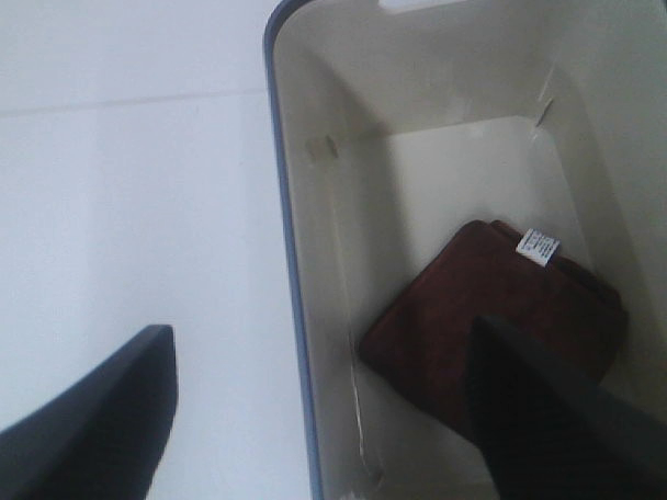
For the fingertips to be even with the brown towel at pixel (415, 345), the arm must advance 10.6 in.
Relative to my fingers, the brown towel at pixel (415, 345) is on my right.
